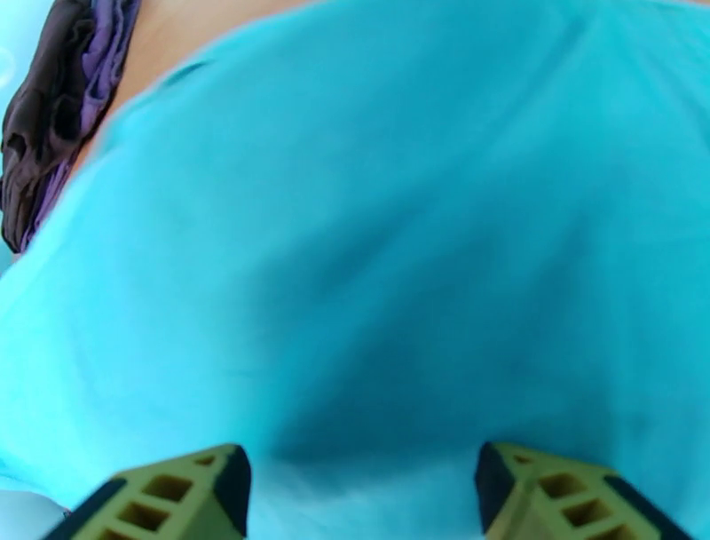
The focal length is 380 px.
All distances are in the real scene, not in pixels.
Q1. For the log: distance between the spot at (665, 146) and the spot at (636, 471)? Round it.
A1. 4in

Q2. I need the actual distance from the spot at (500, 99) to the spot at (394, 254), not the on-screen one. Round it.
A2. 2in

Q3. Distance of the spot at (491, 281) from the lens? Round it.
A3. 4in

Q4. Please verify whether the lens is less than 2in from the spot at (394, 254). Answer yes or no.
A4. no

